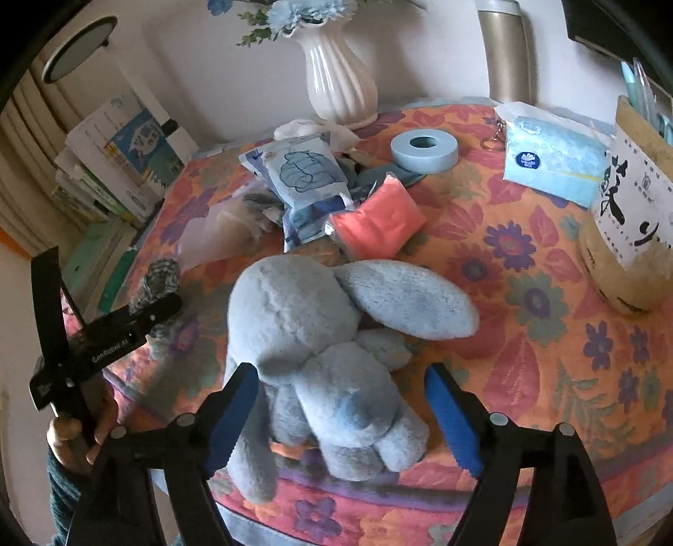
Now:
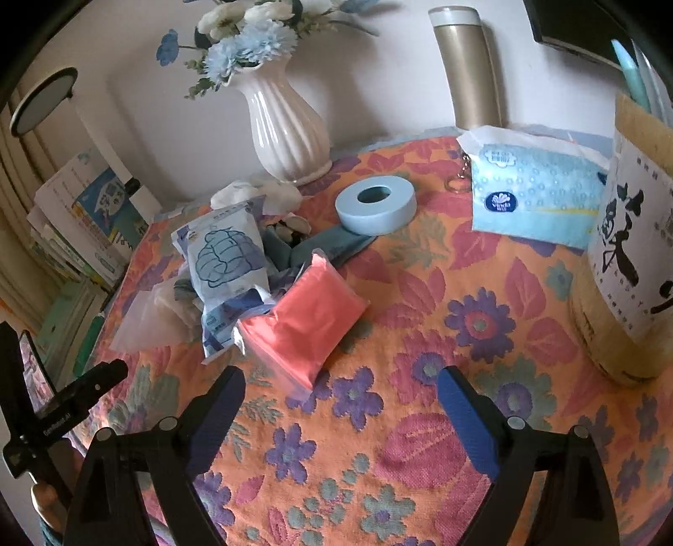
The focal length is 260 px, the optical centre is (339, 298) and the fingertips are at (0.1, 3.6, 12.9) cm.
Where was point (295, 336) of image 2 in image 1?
[376, 231]
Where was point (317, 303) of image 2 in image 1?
[393, 209]
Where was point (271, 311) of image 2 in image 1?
[357, 210]
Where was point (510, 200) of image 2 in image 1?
[535, 159]
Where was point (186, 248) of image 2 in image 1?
[262, 165]
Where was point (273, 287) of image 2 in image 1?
[352, 197]
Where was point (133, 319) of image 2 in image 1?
[194, 234]
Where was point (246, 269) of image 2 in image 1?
[330, 180]
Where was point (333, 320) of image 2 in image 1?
[403, 224]
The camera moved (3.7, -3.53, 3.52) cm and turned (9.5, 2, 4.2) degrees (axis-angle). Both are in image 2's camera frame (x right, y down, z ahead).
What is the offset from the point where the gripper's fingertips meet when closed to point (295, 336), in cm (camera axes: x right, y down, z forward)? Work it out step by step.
Match in image 1: (376, 231)
Lens distortion: small
With the camera's turn undone = (376, 231) rotated by (-9.5, -2, -4.2) degrees = (363, 274)
Shift in x = 363 - 295 = 68 px
Pixels from centre = 363 - 339 = 24 px
Depth = (focal length * move right - pixels from centre * move ahead) / shift = (260 * 3.7 - 24 * 3.52) / 68 = (962 - 84.48) / 68 = 877.52 / 68 = 12.9 cm
Right of the camera = (x - centre x) * depth / focal length = (295 - 339) * 12.9 / 260 = -2.2 cm
Down from the camera = (y - centre y) * depth / focal length = (336 - 298) * 12.9 / 260 = 1.9 cm
From the fingertips = (right, down, depth) - fingertips = (-2.2, 1.9, 12.9) - (0.1, 3.6, 12.9) = (-2.3, -1.7, 0.0) cm
If I closed now, would that point be between the fingertips? maybe
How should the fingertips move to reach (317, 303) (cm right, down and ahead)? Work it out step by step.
Match in image 1: (393, 209)
Lens distortion: small
With the camera's turn undone = (393, 209) rotated by (-9.5, -2, -4.2) degrees = (377, 252)
Shift in x = 377 - 317 = 60 px
Pixels from centre = 377 - 339 = 38 px
Depth = (focal length * move right - pixels from centre * move ahead) / shift = (260 * 3.7 - 38 * 3.52) / 60 = (962 - 133.76) / 60 = 828.24 / 60 = 13.8 cm
Right of the camera = (x - centre x) * depth / focal length = (317 - 339) * 13.8 / 260 = -1.2 cm
Down from the camera = (y - centre y) * depth / focal length = (303 - 298) * 13.8 / 260 = 0.3 cm
From the fingertips = (right, down, depth) - fingertips = (-1.2, 0.3, 13.8) - (0.1, 3.6, 12.9) = (-1.3, -3.3, 0.9) cm
If I closed now, would that point be between the fingertips? no
